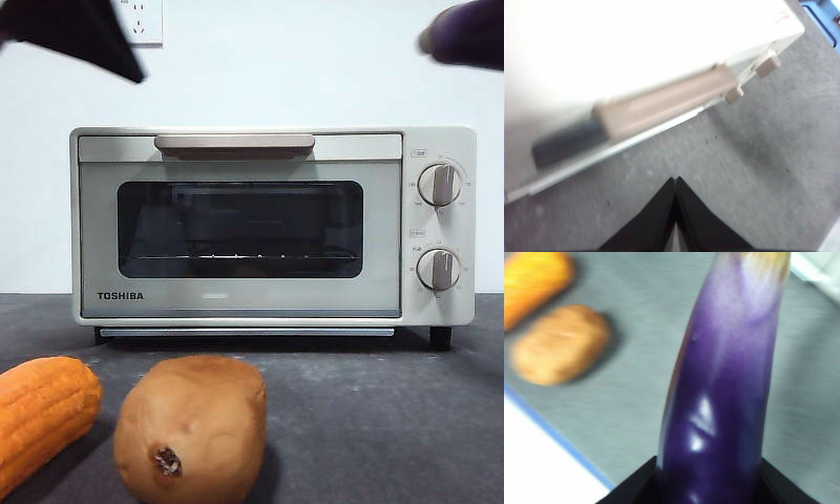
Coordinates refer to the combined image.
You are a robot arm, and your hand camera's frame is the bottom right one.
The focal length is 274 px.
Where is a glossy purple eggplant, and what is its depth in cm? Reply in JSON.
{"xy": [716, 410], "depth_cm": 8.0}
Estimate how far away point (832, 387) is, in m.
0.314
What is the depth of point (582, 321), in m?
0.266
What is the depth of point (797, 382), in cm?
31.4
